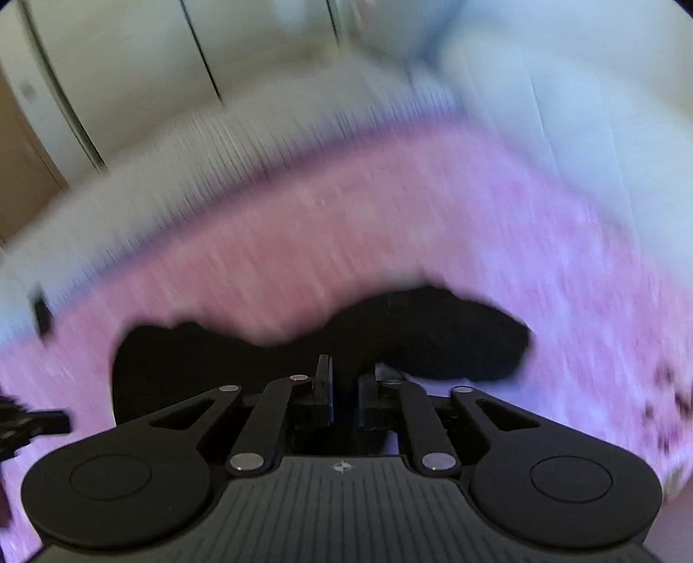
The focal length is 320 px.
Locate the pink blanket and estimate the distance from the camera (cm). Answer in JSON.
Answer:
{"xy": [347, 217], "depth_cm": 62.7}

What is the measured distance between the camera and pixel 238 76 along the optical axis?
1.442 m

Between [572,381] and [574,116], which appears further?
[574,116]

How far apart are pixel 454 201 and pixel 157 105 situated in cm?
177.9

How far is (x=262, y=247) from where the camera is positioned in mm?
635

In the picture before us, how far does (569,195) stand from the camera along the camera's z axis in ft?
1.705

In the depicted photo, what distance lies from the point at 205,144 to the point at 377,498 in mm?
883

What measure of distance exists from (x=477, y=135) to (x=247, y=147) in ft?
1.882

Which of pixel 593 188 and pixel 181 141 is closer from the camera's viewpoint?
pixel 593 188

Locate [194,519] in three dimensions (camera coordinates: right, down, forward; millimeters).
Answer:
(-24, 36, 38)

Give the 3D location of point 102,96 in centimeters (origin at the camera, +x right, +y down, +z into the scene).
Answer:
(-139.2, -112.7, 120.3)

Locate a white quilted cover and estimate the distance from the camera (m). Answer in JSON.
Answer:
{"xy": [217, 143], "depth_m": 0.718}

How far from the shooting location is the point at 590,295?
0.399 m

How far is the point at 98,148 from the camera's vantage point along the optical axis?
1438mm

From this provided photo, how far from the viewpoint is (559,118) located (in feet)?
1.538

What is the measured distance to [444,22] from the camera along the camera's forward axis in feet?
1.905

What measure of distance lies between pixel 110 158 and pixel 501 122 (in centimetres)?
211.7

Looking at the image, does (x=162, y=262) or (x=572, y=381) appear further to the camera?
(x=162, y=262)

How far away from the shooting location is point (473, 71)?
611mm

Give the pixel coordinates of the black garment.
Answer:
[433, 338]
